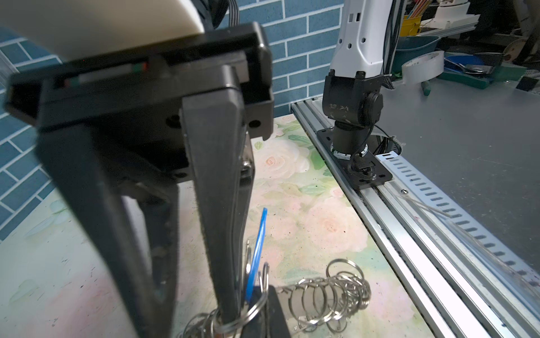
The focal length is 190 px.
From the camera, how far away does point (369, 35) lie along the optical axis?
9.45 inches

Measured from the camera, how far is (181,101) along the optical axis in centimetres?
6.2

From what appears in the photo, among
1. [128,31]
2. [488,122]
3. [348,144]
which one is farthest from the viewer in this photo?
[488,122]

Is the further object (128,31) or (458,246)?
(458,246)

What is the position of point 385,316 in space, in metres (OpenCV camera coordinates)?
(0.134, 0.134, 0.206)

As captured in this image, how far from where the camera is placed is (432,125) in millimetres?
426

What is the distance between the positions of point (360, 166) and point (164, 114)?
0.354 metres

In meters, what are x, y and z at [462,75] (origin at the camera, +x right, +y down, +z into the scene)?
(0.548, -0.282, 0.521)

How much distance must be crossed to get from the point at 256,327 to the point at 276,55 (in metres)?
0.610

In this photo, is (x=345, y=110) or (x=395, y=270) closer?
(x=395, y=270)

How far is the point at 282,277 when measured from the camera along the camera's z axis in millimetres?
252

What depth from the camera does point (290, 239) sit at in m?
0.290

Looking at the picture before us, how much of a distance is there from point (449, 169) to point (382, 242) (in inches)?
7.89

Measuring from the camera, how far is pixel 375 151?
0.404 metres

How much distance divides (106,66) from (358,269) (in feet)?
0.942

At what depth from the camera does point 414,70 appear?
0.544 meters

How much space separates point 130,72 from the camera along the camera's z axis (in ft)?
0.200
